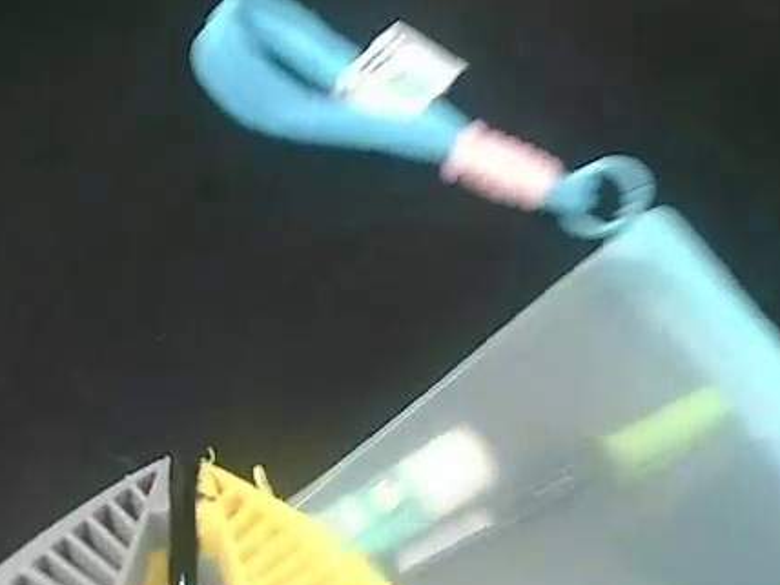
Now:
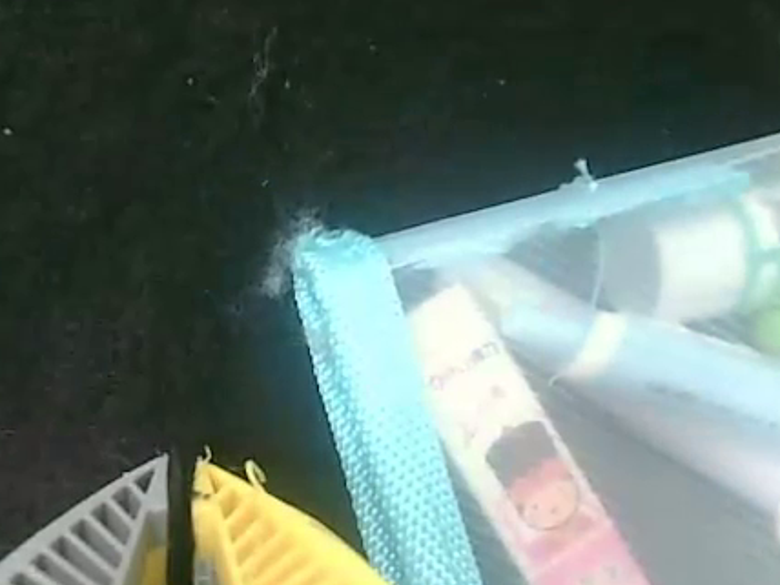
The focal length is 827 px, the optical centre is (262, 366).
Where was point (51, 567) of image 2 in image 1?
on the gripper
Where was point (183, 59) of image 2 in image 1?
hidden
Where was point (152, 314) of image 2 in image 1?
out of view
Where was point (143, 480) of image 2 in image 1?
on the gripper
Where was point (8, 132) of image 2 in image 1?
out of view
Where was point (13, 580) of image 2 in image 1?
on the gripper
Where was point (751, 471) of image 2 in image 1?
out of view
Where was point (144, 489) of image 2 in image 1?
on the gripper
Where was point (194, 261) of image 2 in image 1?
out of view
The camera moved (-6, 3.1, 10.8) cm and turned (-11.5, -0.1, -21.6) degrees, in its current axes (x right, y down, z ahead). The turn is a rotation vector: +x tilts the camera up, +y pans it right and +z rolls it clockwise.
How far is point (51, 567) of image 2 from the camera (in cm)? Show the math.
Same point in image 1: it moves with the camera, so can't triangulate
Depth by eye ≈ 10.4 cm
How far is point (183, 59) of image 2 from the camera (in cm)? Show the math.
Same point in image 1: hidden, so can't triangulate
Depth by eye ≈ 13.7 cm
